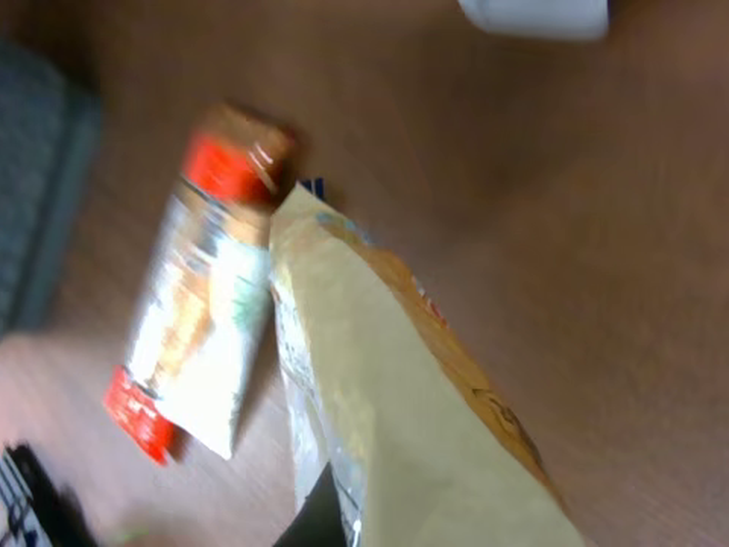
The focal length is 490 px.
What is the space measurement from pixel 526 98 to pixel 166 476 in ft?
1.47

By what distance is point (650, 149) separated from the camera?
0.25 metres

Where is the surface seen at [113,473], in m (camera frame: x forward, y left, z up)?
(0.523, 0.261, -0.208)

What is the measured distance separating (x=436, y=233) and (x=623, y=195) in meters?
0.11

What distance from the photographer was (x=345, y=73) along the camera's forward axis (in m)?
0.38

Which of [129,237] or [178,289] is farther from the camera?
[129,237]

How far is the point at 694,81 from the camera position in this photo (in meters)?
0.24

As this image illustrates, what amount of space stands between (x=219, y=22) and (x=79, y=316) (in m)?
0.37

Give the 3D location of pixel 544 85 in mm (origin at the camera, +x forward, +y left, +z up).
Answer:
(284, -106, 111)

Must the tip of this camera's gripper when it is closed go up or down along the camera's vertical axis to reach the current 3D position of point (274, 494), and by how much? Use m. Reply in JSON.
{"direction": "down", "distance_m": 0.138}

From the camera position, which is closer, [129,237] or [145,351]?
[145,351]

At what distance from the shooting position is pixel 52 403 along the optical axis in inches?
24.10

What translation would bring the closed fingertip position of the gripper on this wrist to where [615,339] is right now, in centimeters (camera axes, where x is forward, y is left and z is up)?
(15.7, -12.8, 0.0)

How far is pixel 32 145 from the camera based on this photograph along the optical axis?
548 mm

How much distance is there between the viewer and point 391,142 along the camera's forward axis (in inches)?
13.62

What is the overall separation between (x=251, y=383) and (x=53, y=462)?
362 mm

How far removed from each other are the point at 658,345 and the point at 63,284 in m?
0.64

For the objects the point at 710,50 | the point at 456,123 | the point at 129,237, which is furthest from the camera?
the point at 129,237

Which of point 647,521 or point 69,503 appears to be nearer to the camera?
point 647,521

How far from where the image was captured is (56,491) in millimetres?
590

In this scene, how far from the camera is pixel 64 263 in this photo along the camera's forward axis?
62.1 cm

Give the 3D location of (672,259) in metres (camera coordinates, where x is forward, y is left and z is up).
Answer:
(0.240, -0.155, 0.007)

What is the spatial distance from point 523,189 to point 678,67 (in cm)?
9.8

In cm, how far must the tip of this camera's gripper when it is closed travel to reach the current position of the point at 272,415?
31.9

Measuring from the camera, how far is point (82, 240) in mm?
599

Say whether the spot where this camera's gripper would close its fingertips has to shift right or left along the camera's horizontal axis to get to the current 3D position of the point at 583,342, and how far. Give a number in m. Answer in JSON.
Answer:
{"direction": "right", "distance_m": 0.115}

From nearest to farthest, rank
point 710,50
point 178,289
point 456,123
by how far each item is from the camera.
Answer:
1. point 710,50
2. point 456,123
3. point 178,289
